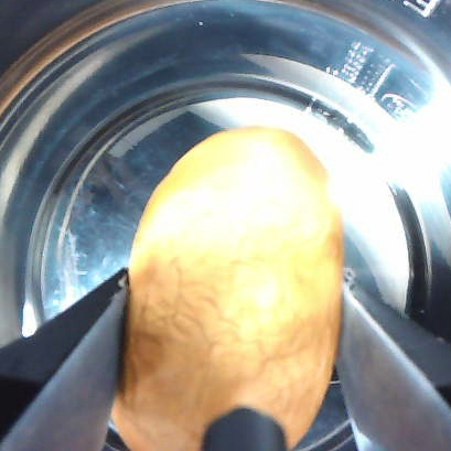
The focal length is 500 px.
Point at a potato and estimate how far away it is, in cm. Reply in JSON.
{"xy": [232, 286], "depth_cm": 10.4}
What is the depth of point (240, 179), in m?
0.113
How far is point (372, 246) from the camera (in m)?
0.175
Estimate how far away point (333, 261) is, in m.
0.118
